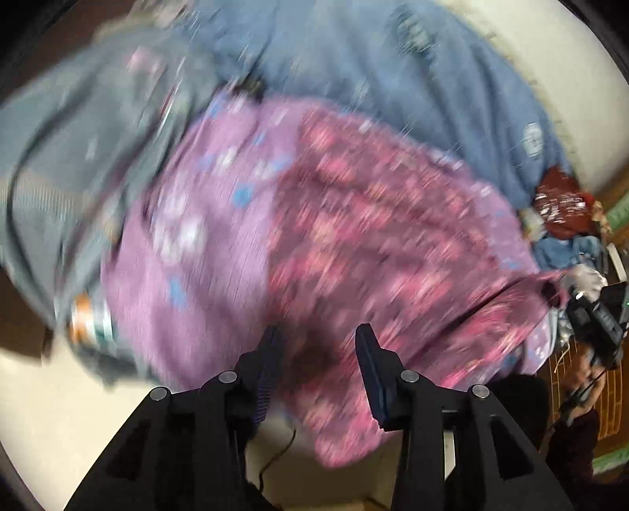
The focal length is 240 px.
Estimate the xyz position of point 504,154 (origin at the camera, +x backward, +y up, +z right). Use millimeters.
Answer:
(-495, 326, 547)

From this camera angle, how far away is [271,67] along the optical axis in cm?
31.6

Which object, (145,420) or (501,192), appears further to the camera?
(501,192)

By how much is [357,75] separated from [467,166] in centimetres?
36.8

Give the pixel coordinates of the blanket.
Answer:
[160, 311]

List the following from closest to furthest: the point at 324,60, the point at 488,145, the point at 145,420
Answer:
the point at 145,420 → the point at 324,60 → the point at 488,145

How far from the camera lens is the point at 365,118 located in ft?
1.344

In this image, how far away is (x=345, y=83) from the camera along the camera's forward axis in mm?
362

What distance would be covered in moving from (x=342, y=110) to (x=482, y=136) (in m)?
0.395

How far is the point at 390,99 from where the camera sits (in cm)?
39.2

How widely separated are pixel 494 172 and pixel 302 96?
0.563 meters

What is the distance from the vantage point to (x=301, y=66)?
0.324 metres

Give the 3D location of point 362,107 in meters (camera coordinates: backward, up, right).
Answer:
(-0.396, 0.310, 0.089)

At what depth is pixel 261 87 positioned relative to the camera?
1.108 ft

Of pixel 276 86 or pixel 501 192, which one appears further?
pixel 501 192

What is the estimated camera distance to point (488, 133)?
0.454 metres

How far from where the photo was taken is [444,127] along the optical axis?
0.444 m

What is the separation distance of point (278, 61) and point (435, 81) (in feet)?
1.117
